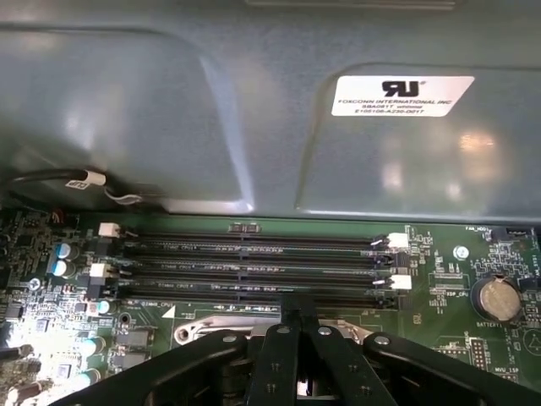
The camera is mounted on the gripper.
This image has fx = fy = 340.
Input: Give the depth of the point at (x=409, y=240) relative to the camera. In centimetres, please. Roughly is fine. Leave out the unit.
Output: 18
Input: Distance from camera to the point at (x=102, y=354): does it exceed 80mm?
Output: Yes.
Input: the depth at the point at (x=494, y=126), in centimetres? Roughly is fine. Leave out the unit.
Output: 9
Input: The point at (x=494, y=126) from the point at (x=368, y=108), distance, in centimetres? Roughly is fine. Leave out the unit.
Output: 4
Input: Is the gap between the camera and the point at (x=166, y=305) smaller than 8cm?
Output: No.
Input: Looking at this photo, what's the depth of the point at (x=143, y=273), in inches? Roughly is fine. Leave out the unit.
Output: 7
